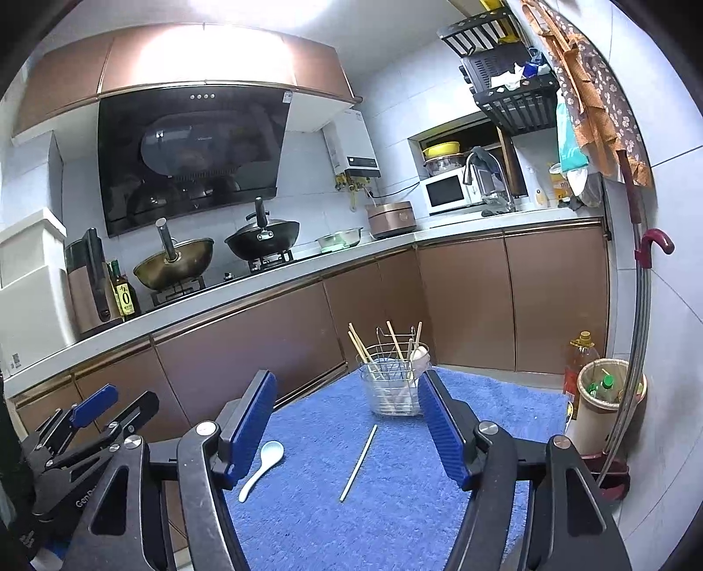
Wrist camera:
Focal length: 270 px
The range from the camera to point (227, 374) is 66 cm.
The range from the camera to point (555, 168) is 69 cm.
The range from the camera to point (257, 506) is 33 cm.
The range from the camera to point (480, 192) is 133 cm.
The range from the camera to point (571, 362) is 73 cm.
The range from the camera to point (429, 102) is 135 cm.
